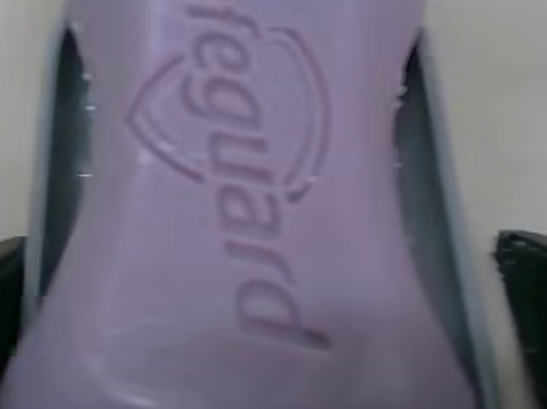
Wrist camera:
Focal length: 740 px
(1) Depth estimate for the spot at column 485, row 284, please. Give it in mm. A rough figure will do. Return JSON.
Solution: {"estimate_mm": 98}
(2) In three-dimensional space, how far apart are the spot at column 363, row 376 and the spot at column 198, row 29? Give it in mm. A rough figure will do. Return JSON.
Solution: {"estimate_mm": 42}
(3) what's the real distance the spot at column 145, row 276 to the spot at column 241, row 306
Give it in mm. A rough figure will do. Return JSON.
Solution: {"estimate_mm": 10}
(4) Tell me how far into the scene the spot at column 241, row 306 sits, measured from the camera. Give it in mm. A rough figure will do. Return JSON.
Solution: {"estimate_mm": 67}
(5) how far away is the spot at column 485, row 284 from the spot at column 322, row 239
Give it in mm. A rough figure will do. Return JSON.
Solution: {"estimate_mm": 34}
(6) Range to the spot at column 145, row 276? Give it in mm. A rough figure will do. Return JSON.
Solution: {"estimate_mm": 69}
